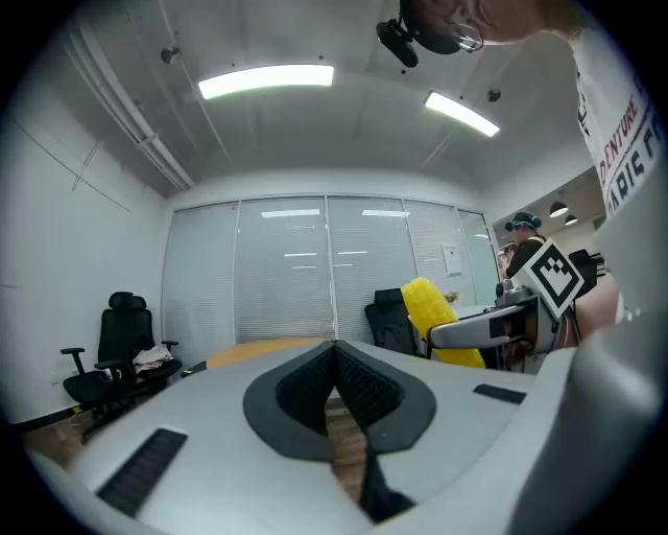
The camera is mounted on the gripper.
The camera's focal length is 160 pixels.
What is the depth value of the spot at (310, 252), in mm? 1690mm
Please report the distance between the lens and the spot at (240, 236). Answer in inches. 64.2in
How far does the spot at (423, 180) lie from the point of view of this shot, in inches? 83.5in
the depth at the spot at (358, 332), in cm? 157.5cm
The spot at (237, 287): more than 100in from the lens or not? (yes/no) No
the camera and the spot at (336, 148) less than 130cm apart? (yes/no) No
